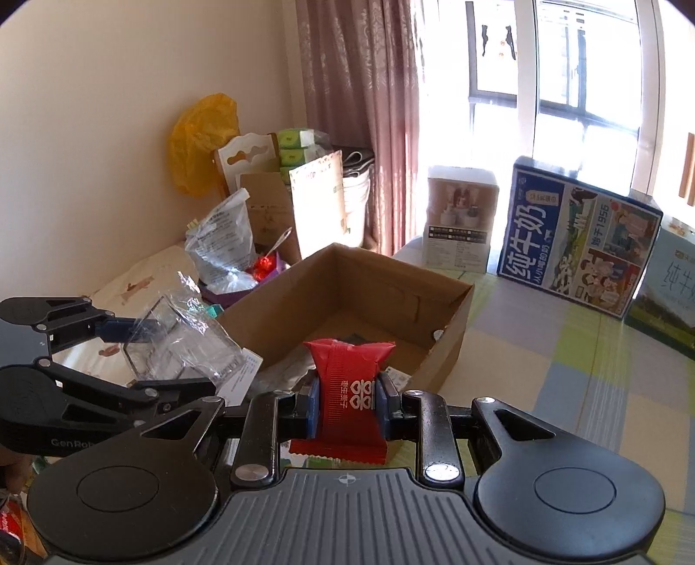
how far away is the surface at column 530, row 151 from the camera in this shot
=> ~1.276 metres.
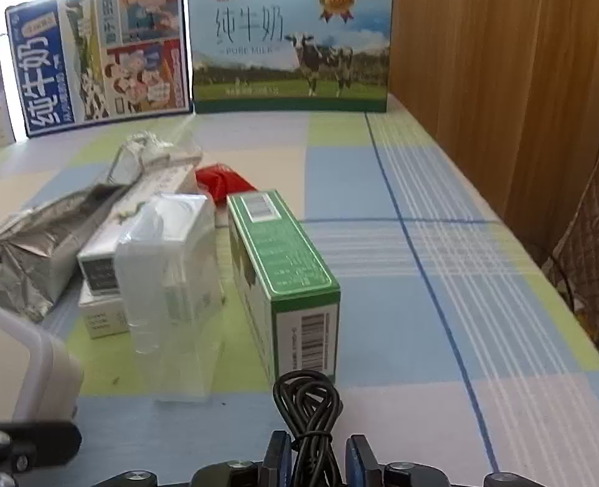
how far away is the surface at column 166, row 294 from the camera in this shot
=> ~0.174 metres.
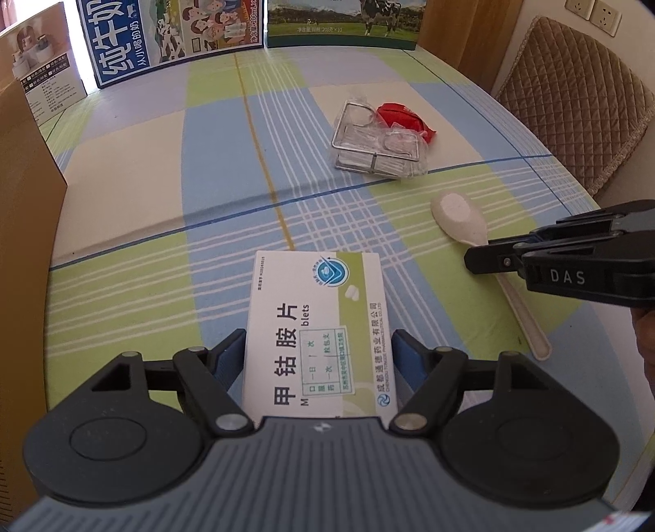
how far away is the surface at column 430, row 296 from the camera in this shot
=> ~0.187 metres.
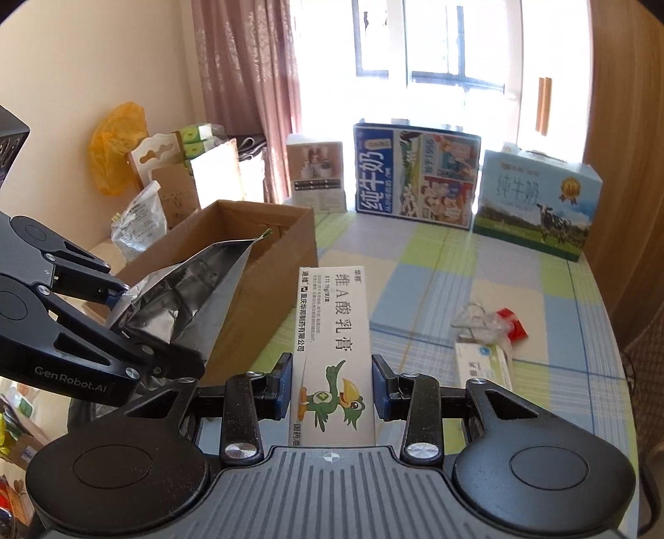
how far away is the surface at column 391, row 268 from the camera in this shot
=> ~0.568 metres.
